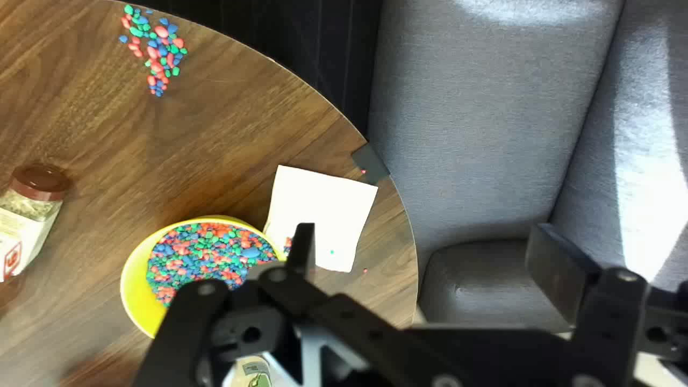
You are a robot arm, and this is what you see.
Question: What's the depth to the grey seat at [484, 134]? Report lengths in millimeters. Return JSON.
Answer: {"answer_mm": 1168}

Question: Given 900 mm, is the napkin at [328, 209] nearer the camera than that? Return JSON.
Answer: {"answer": true}

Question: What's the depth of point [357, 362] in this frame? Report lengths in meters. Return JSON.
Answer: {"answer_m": 0.079}

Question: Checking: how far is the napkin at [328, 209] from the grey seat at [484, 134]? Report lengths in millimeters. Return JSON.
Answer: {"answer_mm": 838}

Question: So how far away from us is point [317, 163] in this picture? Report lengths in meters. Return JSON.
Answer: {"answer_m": 0.453}

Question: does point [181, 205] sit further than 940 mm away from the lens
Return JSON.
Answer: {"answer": false}

